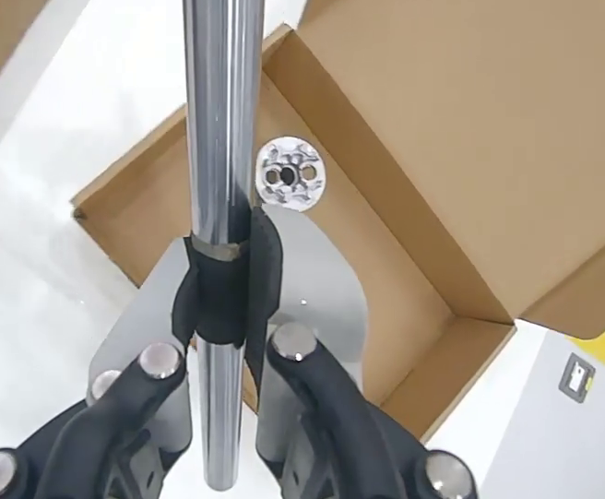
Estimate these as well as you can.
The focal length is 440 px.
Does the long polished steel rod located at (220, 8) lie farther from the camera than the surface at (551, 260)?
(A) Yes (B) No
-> (B)
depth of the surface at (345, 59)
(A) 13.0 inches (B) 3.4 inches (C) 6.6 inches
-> (A)
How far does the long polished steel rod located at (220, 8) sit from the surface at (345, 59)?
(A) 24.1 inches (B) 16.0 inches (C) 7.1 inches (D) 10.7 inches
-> (D)
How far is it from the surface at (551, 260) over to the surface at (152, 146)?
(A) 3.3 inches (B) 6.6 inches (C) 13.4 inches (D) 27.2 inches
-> (C)
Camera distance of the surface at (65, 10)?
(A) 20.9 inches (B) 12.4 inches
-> (B)
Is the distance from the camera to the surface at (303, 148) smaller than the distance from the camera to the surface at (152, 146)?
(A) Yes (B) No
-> (B)
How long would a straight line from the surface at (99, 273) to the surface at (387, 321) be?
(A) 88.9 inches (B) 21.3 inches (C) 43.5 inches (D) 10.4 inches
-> (D)
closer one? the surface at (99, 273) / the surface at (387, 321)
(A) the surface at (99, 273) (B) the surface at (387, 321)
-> (A)
